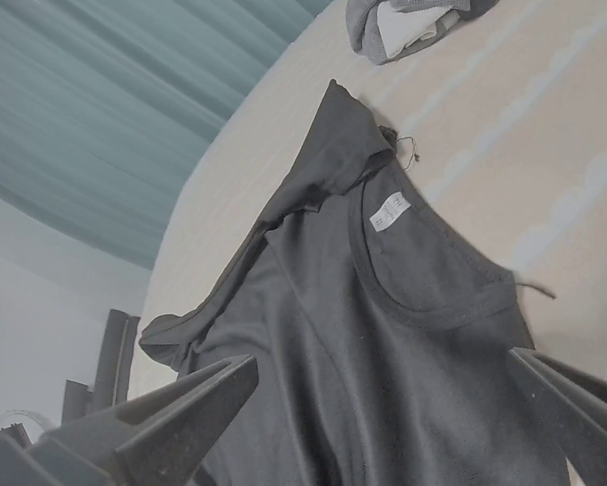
**From where this photo was taken, how far away is the surface at (219, 338) in cm? Leave out the unit.**
35

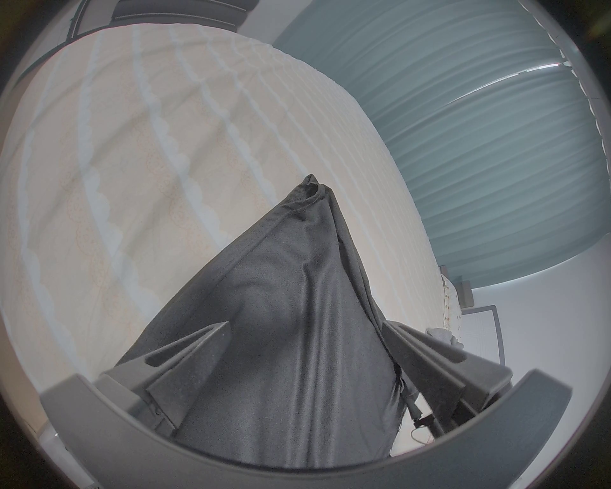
**From where this photo was taken, how far away is the surface at (277, 322) in cm? Leave out the unit.**
14

